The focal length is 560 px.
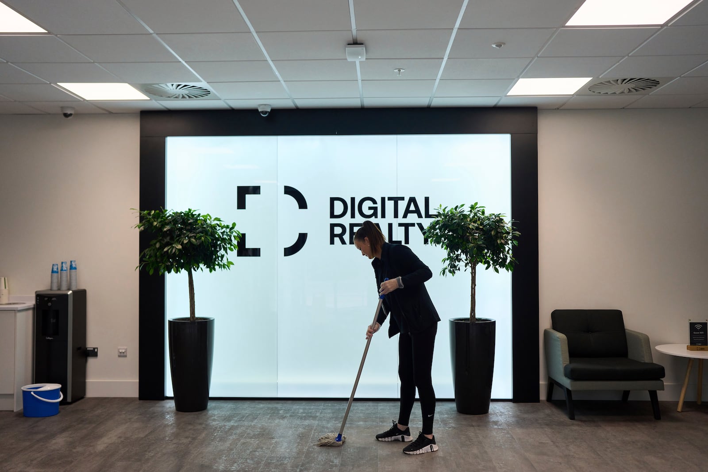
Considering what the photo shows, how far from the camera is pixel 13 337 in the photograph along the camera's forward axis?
5.08 m

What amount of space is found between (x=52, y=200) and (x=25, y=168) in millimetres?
420

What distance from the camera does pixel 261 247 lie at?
5.61m

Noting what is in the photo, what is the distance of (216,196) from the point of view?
564cm

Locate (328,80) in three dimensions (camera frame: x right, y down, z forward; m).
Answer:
(-0.21, -1.28, 4.62)

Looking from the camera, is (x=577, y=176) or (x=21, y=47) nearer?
(x=21, y=47)

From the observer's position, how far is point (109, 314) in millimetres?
5602

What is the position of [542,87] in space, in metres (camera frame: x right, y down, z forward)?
(1.63, -1.29, 4.86)

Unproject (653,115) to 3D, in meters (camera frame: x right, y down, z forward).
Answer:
(2.94, -1.19, 5.51)

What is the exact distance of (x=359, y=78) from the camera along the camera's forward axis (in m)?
4.55

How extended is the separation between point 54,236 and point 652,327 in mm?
5992

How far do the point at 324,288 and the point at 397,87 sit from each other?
206cm

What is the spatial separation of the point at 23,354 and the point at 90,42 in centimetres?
309

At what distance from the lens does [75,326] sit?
537cm

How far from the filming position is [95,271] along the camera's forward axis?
562 cm

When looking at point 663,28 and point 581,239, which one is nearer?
point 663,28

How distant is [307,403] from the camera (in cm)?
537

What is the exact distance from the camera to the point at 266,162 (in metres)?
5.63

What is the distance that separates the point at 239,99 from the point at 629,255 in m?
4.05

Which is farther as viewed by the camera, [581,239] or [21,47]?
[581,239]

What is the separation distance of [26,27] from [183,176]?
2291 mm
